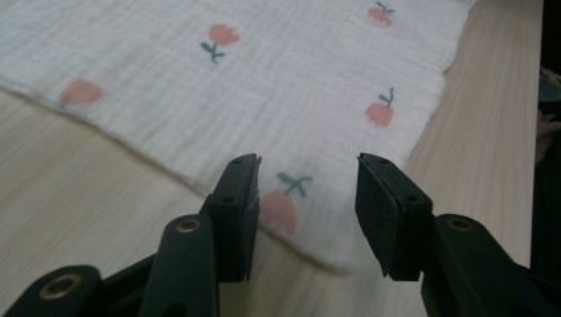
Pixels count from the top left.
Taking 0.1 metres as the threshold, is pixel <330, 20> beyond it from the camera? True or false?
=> True
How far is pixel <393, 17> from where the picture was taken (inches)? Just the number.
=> 7.9
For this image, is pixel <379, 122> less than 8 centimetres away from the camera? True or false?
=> False
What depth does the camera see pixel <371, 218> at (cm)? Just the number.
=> 8.8
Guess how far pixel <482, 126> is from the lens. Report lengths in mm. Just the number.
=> 167
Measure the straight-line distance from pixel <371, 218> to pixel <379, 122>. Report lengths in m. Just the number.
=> 0.079
